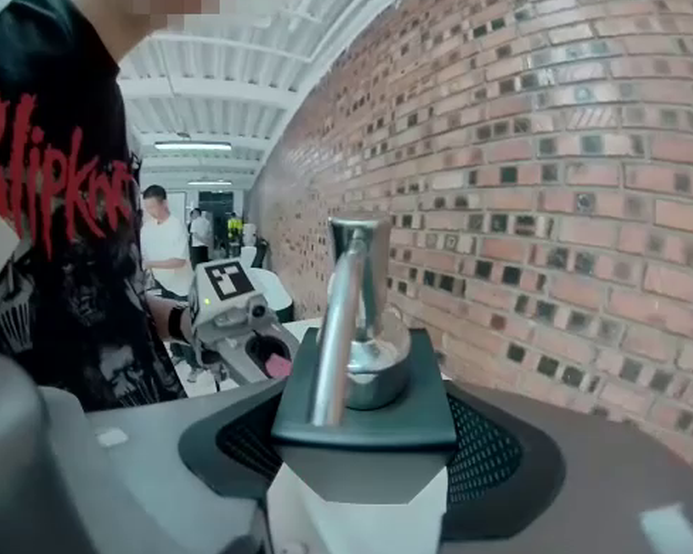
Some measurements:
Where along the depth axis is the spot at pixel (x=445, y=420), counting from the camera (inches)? 2.9
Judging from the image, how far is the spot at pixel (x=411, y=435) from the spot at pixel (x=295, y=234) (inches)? 78.9
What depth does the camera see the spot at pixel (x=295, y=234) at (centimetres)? 195.6
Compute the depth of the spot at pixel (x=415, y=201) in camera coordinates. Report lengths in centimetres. 67.3
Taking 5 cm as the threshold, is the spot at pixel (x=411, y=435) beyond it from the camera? Yes
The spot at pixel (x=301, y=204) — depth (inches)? 69.3
